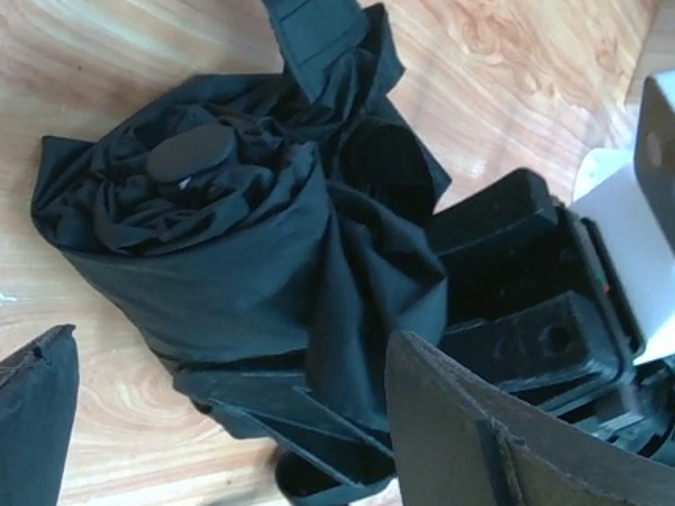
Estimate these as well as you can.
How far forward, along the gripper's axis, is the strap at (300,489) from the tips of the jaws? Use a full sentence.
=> The along-axis distance from the fingertips to the strap at (300,489) works out to 2.4 cm.
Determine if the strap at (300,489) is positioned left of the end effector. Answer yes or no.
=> No
